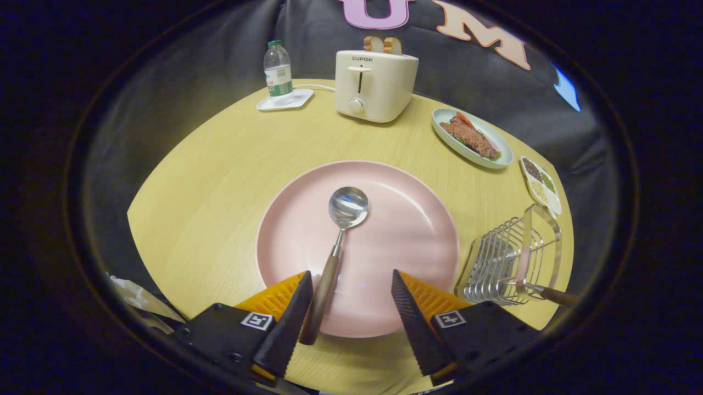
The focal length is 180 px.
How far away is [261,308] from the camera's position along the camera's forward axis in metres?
0.078

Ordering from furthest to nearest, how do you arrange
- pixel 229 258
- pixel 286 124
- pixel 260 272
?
pixel 286 124 → pixel 229 258 → pixel 260 272

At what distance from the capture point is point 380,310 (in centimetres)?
14.3

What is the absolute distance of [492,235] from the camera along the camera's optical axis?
159 millimetres

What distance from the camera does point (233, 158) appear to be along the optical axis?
0.860ft

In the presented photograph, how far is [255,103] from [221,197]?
0.393 m

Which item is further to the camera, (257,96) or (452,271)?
(257,96)

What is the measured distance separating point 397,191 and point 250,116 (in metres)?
0.422

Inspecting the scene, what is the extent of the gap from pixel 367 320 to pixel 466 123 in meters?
0.445

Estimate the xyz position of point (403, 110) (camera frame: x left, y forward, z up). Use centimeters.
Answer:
(-11.5, 36.5, 25.9)

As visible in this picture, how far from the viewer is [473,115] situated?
0.452 metres

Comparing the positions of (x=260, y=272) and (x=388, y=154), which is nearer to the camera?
(x=260, y=272)

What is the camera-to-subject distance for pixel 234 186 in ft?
0.753

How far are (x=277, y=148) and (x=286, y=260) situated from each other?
214 mm

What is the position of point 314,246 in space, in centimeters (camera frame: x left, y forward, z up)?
(4.2, 18.1, -5.0)

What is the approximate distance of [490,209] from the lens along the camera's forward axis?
22.2cm

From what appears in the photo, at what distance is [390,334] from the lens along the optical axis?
13.1 cm

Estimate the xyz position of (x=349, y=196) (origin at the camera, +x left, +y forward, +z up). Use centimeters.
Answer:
(0.7, 20.5, 1.0)

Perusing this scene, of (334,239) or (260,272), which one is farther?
(334,239)

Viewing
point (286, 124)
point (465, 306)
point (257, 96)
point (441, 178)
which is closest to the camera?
point (465, 306)

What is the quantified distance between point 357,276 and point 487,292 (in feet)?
0.444

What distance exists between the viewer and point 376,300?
0.151 metres

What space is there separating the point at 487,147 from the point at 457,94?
0.383 m
